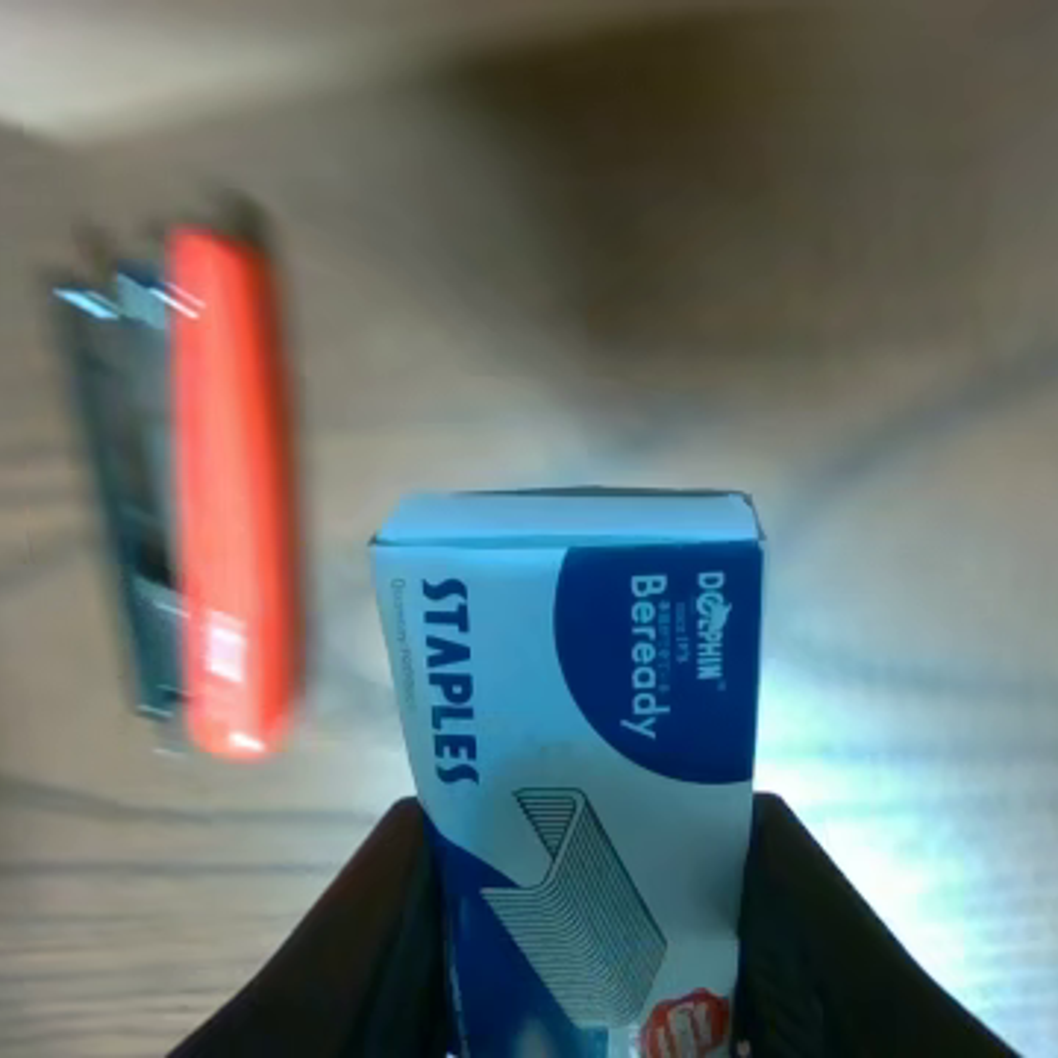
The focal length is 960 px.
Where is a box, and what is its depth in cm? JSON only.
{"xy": [571, 601], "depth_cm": 7.3}
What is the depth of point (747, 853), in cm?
8.4
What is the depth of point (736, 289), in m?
0.185
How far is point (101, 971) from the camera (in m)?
0.230
